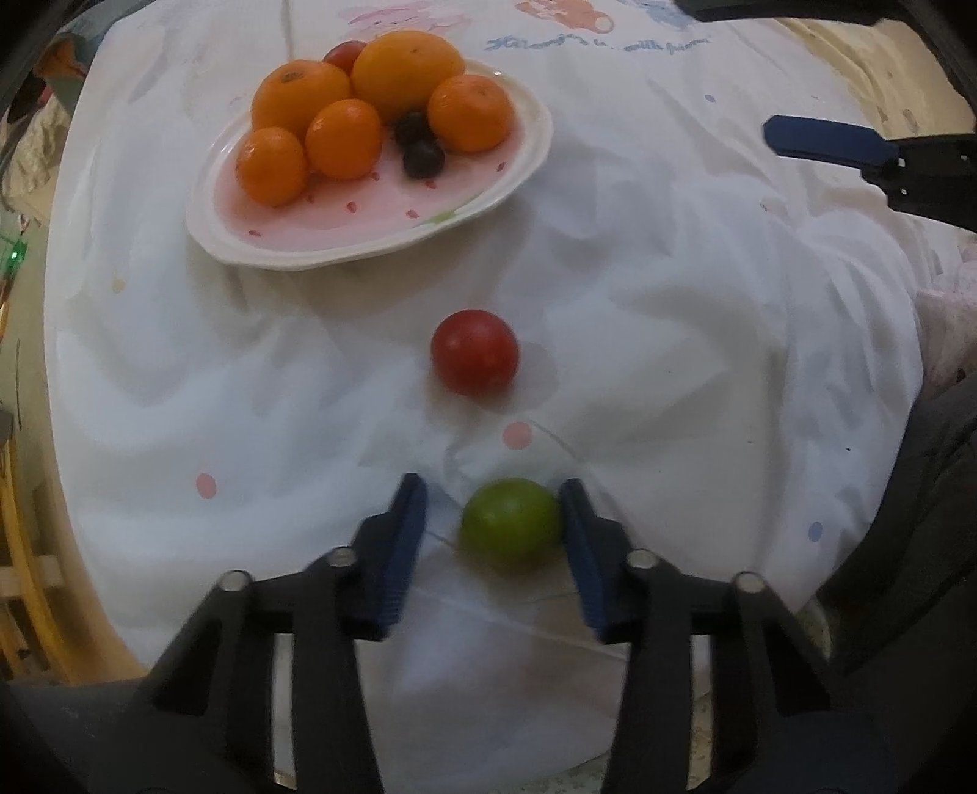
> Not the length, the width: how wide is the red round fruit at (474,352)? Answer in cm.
Around 3.0 centimeters, I'd say.
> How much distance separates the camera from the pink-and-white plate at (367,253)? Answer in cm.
That's 11.9 centimeters.
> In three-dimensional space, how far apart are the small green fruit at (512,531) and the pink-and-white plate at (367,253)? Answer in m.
The distance is about 0.101 meters.
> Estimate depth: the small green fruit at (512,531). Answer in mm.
It's about 101 millimeters away.
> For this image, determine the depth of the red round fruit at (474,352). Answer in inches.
About 4.8 inches.
